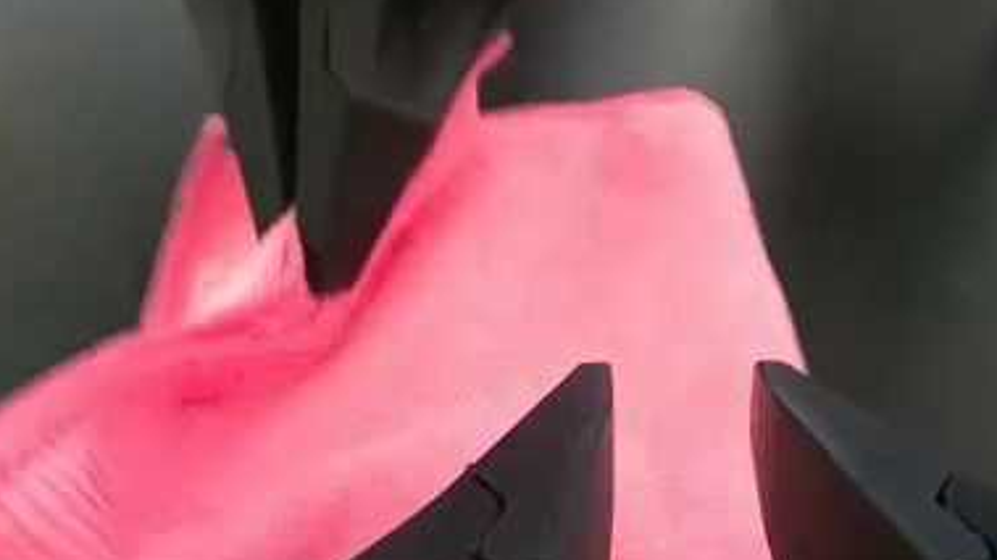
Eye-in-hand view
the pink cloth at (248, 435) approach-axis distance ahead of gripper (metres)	0.024
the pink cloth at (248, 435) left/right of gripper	left
